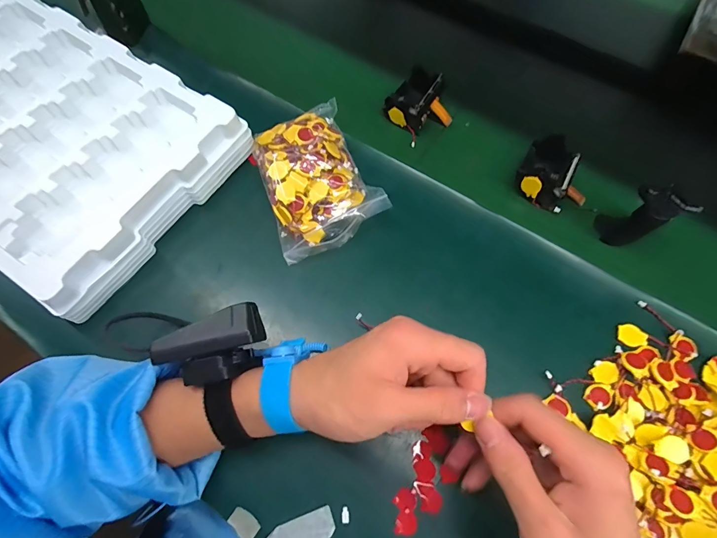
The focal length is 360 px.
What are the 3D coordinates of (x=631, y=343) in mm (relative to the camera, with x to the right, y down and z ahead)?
(244, 66, 327)

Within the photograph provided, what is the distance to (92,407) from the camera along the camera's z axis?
23.5 centimetres

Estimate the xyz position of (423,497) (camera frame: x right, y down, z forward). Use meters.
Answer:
(0.050, 0.178, 0.284)

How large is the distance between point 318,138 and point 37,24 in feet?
1.11

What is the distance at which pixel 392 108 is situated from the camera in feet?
1.41

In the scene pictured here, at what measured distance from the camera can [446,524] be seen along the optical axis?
27.7 cm

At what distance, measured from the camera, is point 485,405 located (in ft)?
0.70

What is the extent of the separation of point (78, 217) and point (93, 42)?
19.7 cm

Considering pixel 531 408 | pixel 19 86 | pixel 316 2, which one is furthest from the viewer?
pixel 316 2

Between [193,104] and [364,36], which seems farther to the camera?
[364,36]

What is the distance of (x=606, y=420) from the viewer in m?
0.29

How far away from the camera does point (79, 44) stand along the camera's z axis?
0.40m

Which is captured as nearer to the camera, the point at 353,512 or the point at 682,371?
the point at 353,512

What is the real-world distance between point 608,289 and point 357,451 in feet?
0.89

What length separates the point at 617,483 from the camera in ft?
0.60

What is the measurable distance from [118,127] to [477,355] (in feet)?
1.28

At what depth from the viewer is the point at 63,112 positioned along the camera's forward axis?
1.217 feet

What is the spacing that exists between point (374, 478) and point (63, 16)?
578 millimetres

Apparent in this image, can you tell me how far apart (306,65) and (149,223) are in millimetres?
1637

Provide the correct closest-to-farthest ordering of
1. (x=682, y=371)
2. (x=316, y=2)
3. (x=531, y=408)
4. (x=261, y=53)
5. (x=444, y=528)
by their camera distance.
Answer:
1. (x=531, y=408)
2. (x=444, y=528)
3. (x=682, y=371)
4. (x=316, y=2)
5. (x=261, y=53)

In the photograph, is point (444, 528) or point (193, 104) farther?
point (193, 104)

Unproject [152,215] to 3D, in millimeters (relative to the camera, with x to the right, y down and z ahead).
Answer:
(-197, -51, 348)

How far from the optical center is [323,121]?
0.40m
